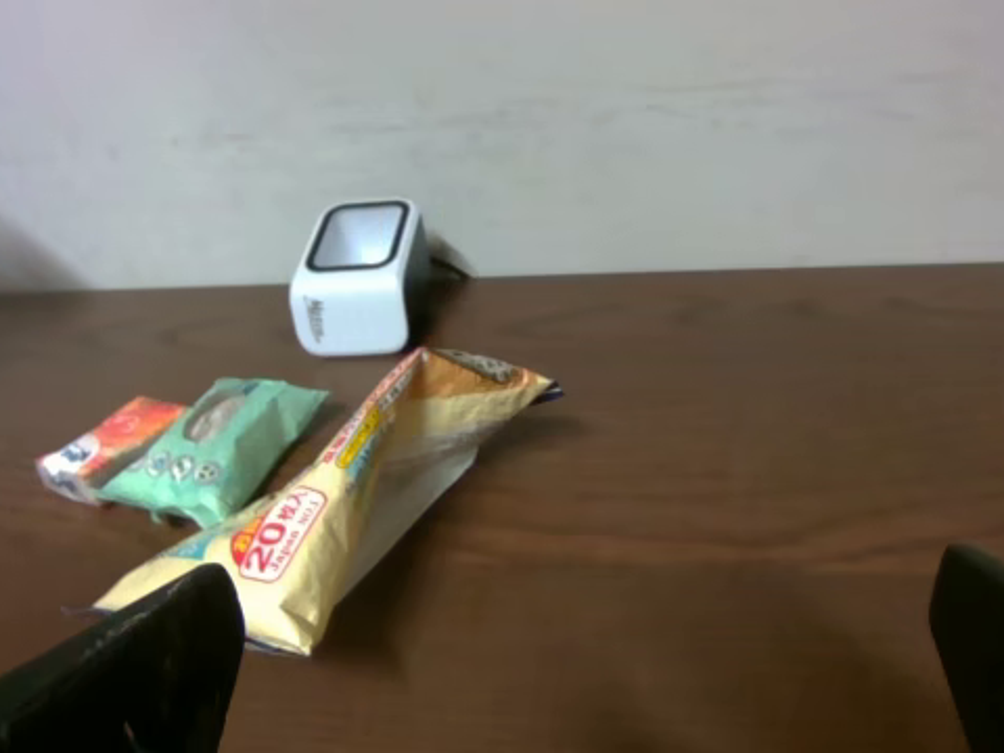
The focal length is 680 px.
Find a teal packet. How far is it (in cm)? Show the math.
Location: (199, 469)
Endpoints: (152, 514), (292, 385)
Size in pixels = √((292 − 152)² + (514 − 385)²) = 190 px
Physical size ≈ 10.2 cm
Depth = focal length × physical size / size in pixels = 680 × 10.2 / 190 = 36.5 cm
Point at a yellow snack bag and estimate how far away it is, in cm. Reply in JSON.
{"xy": [308, 540], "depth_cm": 24.8}
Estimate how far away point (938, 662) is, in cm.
26.2
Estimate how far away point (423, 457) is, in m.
0.384
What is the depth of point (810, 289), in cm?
55.3
